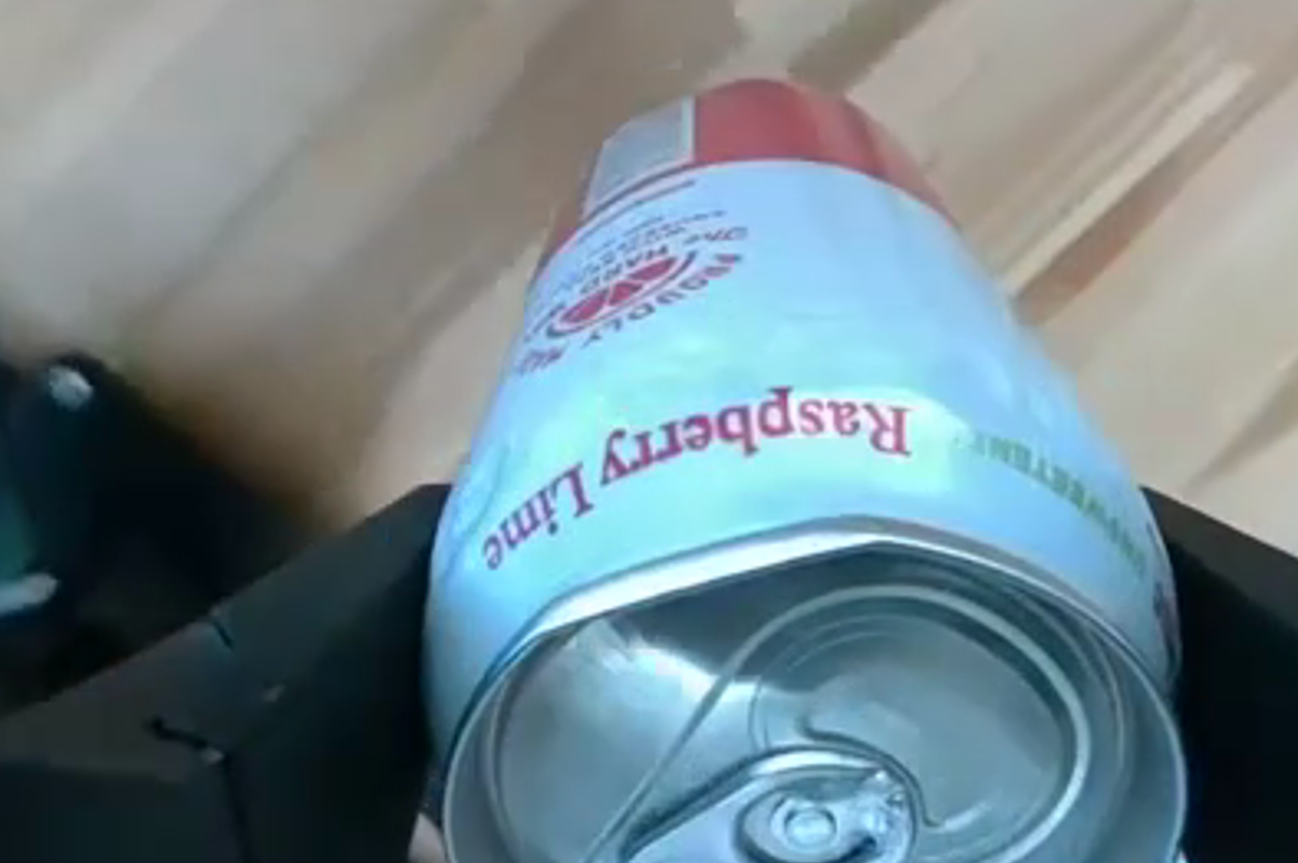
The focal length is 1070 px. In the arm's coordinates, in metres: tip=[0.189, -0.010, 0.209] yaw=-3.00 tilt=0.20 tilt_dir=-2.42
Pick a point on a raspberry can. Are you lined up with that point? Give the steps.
Raspberry can: at (802, 637)
Spot straight below the gripper: (787, 541)
Error right in the picture ≈ -0.006 m
Error up in the picture ≈ 0.006 m (measured parallel to the ground, though from here the point appears below the landing spot)
Picture right, in the arm's axes = (cos(yaw), sin(yaw)) = (cos(-3.00), sin(-3.00)) = (-0.990, -0.141)
Picture up, in the arm's axes = (-sin(yaw), cos(yaw)) = (0.141, -0.990)
Move = error right × picture right + error up × picture up = -0.006 × (-0.990, -0.141) + 0.006 × (0.141, -0.990) = (0.007, -0.005) m
Goal = tip + move = (0.189, -0.010) + (0.007, -0.005) = (0.196, -0.015) m
Length of the move = √(0.007² + (-0.005)²) = 0.009 m
Lined up (within 0.02 m)? 0.009 < 0.02, so yes
